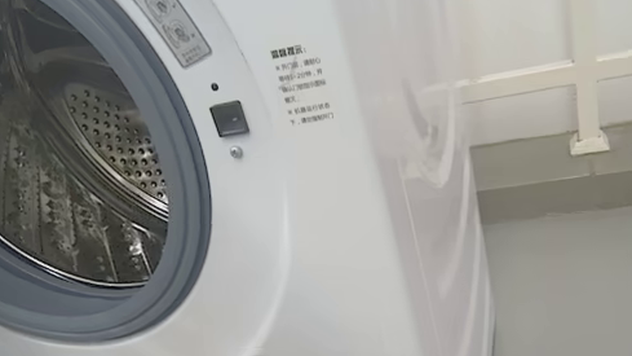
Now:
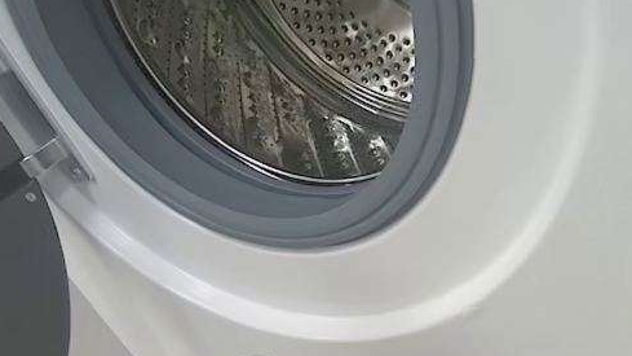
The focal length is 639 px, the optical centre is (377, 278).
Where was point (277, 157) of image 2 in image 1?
[72, 258]
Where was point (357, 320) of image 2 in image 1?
out of view
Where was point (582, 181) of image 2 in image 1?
[288, 297]
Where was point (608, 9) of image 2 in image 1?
[291, 186]
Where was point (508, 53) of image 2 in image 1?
[234, 205]
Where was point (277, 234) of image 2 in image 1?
[58, 330]
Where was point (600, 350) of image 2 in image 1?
out of view
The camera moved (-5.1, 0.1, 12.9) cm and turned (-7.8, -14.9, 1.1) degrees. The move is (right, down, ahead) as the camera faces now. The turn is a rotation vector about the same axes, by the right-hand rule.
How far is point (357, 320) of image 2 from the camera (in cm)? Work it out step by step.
Match in image 1: out of view, so can't triangulate
Estimated depth ≈ 50.9 cm
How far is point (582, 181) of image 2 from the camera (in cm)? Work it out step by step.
Match in image 1: (288, 297)
Lens distortion: small
Corrected for the turn = (288, 297) rotated by (7.8, 14.9, -1.1) degrees = (455, 209)
Shift in x = 455 − 582 = -127 px
Pixels from centre = 455 − 377 = 78 px
Depth = (focal length × move right − pixels from centre × move ahead) ÷ shift = (639 × (-5.1) − 78 × 12.9) ÷ (-127) = (-3258.9 − 1006.2) ÷ (-127) = -4265.1 ÷ (-127) = 33.6 cm
